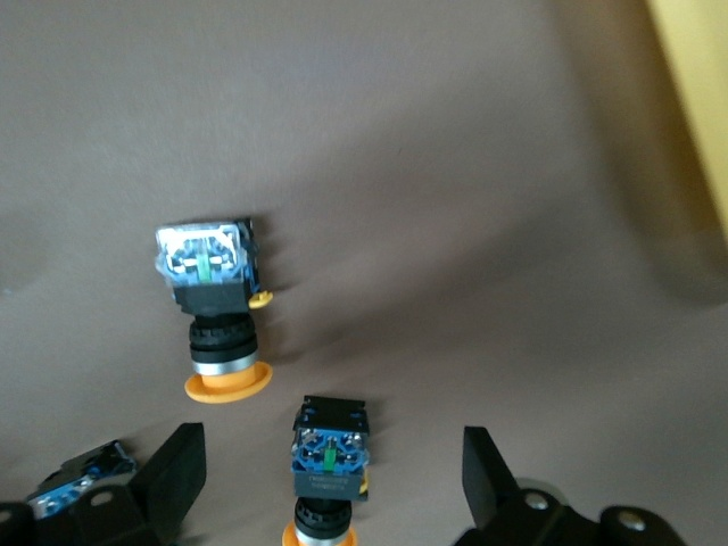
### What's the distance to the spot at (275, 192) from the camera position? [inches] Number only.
8.0

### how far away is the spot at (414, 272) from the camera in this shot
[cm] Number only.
21.6

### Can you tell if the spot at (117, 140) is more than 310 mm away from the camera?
no

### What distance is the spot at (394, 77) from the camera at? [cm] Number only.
19.3

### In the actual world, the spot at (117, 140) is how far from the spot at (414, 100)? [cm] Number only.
13.4

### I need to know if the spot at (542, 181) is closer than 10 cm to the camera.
no

